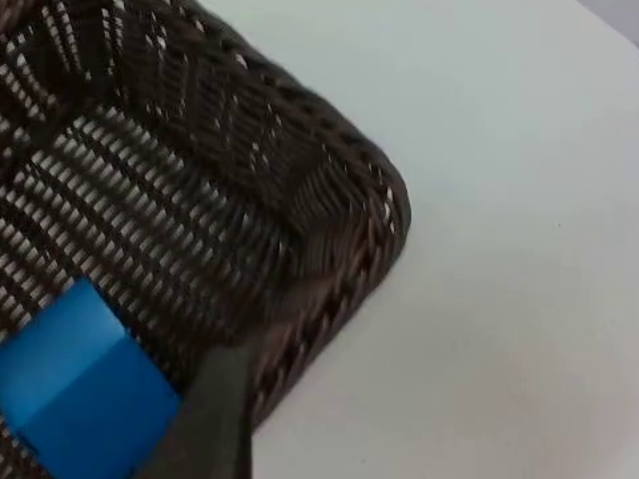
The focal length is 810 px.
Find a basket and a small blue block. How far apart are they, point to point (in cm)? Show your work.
Basket: pixel (95, 132), depth ≈ 50.5 cm
Small blue block: pixel (83, 395), depth ≈ 31.1 cm
Gap across the image ≈ 11.7 cm
Depth gap = 50.5 - 31.1 = 19.4 cm
Distance = √(gap across the image² + depth gap²) = √(11.7² + 19.4²) = 22.7 cm
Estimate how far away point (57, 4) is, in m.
0.431
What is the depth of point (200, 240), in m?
0.467
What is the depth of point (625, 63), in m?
0.586
